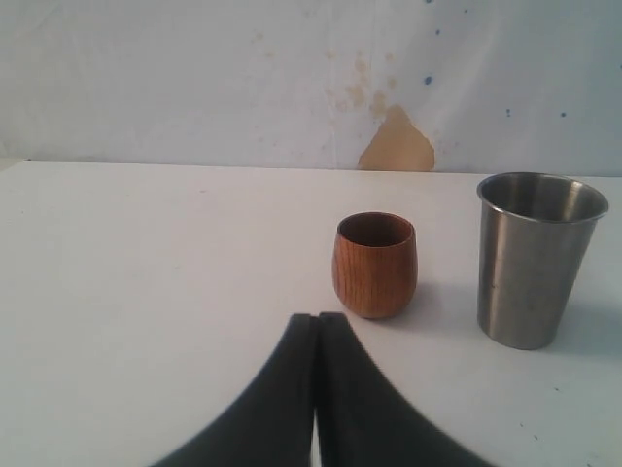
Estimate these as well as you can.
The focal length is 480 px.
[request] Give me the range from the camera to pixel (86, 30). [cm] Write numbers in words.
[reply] seventy centimetres
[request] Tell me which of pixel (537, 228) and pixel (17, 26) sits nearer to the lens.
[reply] pixel (537, 228)
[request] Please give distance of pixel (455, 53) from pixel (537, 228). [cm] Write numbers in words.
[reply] thirty-nine centimetres
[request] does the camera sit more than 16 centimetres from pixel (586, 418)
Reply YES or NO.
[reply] YES
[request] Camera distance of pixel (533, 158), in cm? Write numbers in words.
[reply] sixty-nine centimetres
